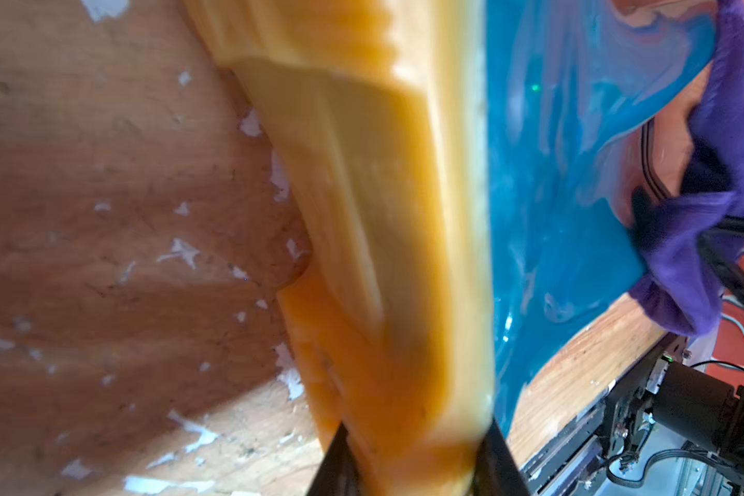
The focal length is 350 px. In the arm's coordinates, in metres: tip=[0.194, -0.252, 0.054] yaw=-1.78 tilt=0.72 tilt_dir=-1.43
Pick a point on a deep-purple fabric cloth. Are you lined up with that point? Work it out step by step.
Deep-purple fabric cloth: at (743, 168)
Where the gripper would land if lowered vertically: (416, 430)
Gap right in the image ~ 0.200 m
Gap up in the image ~ 0.059 m
Image right, in the arm's axes = (cos(yaw), sin(yaw)) = (cos(-1.78), sin(-1.78)) = (-0.208, -0.978)
Image up, in the arm's axes = (-sin(yaw), cos(yaw)) = (0.978, -0.208)
Move = gap right * image right + gap up * image up = 0.200 * (-0.208, -0.978) + 0.059 * (0.978, -0.208) = (0.016, -0.208) m
New position = tip + move = (0.194, -0.252) + (0.016, -0.208) = (0.210, -0.460) m
Length of the move = sqrt(0.016**2 + (-0.208)**2) = 0.209 m
Lined up (within 0.02 m)? 0.209 >= 0.02, so no
